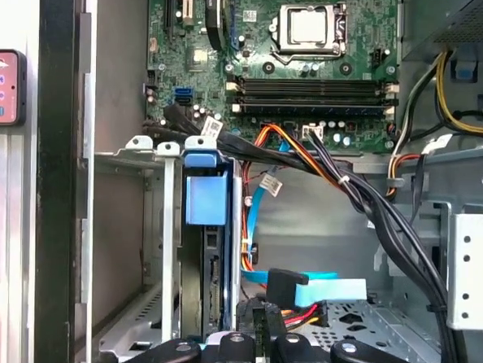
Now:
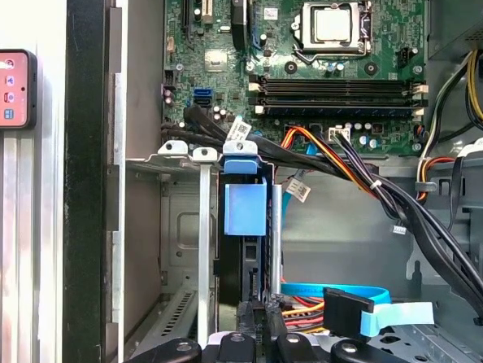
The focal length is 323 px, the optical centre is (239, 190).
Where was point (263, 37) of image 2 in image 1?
[241, 38]
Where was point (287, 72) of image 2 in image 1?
[265, 72]
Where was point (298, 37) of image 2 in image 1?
[275, 38]
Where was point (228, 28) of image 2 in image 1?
[206, 29]
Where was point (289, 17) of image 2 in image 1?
[267, 19]
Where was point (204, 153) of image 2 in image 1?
[167, 147]
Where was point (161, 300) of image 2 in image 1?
[143, 291]
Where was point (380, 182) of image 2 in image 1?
[348, 178]
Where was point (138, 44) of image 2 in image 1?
[118, 45]
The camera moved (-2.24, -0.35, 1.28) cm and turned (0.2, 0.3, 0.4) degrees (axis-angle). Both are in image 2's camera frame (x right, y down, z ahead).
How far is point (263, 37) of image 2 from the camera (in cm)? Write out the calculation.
Match in image 1: (241, 38)
Lens distortion: small
Corrected for the turn = (241, 38) rotated by (-0.2, -0.3, -0.4) degrees = (238, 39)
Shift in x = 238 - 263 = -25 px
Pixels from centre = 238 - 239 = -1 px
Depth = (focal length · move right - pixels from centre · move ahead) / shift = (323 · (-2.24) - (-1) · 1.28) / (-25) = (-723.52 - (-1.28)) / (-25) = -722.24 / (-25) = 28.9 cm
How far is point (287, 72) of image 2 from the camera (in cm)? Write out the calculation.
Match in image 1: (265, 72)
Lens distortion: small
Corrected for the turn = (265, 72) rotated by (-0.2, -0.3, -0.4) degrees = (262, 73)
Shift in x = 262 - 287 = -25 px
Pixels from centre = 262 - 239 = 23 px
Depth = (focal length · move right - pixels from centre · move ahead) / shift = (323 · (-2.24) - 23 · 1.28) / (-25) = (-723.52 - 29.44) / (-25) = -752.96 / (-25) = 30.1 cm
